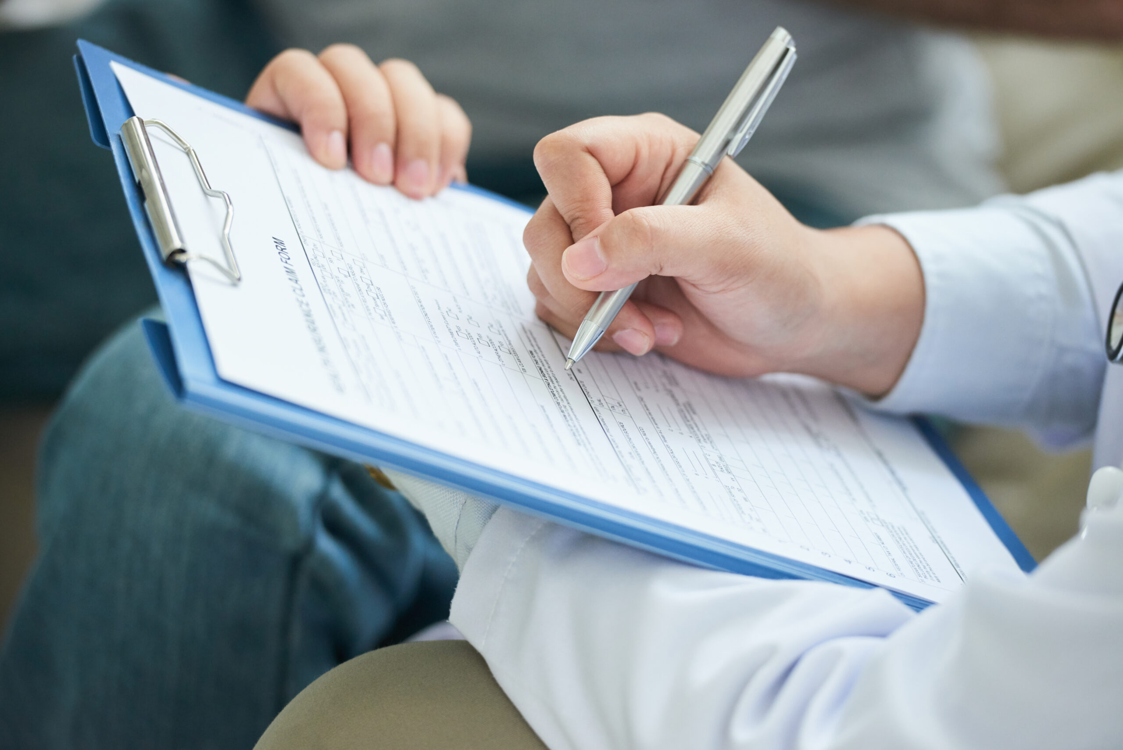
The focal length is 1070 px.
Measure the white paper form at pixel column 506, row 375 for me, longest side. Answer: 316 millimeters.
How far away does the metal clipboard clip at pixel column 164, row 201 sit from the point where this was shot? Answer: 293 millimeters.
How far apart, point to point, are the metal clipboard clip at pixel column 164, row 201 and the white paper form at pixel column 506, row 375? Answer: 106 millimeters.
